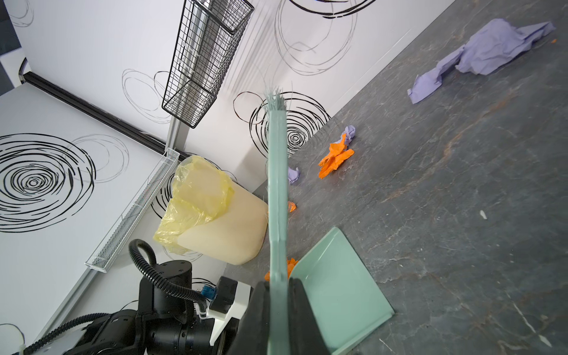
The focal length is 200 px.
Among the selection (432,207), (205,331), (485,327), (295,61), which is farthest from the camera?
(295,61)

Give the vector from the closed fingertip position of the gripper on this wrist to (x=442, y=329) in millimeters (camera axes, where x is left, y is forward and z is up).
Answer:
(-145, 79, -74)

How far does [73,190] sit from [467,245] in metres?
1.02

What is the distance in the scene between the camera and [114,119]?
83.2 centimetres

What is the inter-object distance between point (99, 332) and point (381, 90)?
2.050 feet

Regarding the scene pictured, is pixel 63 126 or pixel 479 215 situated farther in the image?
pixel 63 126

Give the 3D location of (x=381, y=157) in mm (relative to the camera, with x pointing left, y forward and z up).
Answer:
(-174, 334, 31)

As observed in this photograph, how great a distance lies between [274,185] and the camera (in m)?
0.10

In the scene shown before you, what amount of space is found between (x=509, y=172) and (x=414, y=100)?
180 millimetres

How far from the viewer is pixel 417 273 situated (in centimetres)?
20.8

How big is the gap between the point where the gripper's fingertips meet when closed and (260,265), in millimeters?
467

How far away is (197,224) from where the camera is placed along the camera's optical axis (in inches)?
19.60

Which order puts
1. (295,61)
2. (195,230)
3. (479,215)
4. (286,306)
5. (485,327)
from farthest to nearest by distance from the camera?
(295,61)
(195,230)
(479,215)
(485,327)
(286,306)

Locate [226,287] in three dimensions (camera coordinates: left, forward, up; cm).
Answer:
(6.7, 26.4, -13.8)

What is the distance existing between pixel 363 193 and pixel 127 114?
3.102ft

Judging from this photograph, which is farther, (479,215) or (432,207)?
(432,207)

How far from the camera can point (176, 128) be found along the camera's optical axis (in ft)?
2.50

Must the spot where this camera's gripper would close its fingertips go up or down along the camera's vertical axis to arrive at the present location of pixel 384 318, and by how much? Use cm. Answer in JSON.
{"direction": "down", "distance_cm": 9.3}

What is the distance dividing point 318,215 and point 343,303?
167mm

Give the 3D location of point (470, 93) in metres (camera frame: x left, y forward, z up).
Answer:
(-0.246, 0.253, 0.100)

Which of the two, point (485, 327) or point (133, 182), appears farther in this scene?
point (133, 182)

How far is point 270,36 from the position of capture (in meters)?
0.51

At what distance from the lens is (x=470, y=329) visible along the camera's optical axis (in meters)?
0.16

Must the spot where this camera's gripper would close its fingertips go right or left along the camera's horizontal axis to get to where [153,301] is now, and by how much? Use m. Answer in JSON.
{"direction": "left", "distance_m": 0.180}

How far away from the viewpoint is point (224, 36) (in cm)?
51.7

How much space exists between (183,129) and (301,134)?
1.609 ft

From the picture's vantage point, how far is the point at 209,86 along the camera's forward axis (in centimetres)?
61.7
